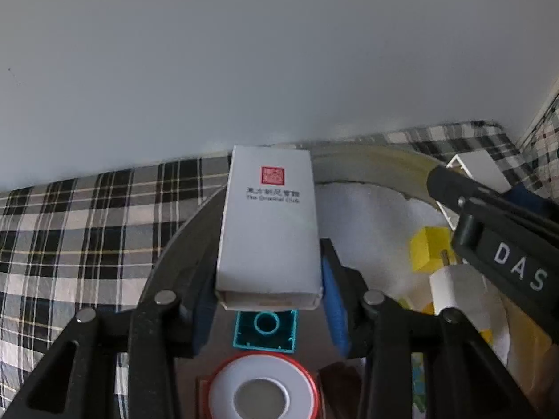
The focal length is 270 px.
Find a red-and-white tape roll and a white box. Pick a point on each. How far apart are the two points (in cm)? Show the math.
Red-and-white tape roll: at (263, 400), depth ≈ 9.9 cm
White box: at (268, 254), depth ≈ 9.8 cm
Gap across the image ≈ 8.0 cm
Depth gap = 9.9 − 9.8 = 0.1 cm
Total distance = √(gap across the image² + depth gap²) = √(8.0² + 0.1²) = 8.0 cm
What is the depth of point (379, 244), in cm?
19.6
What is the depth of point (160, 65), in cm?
18.2
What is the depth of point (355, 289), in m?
0.080
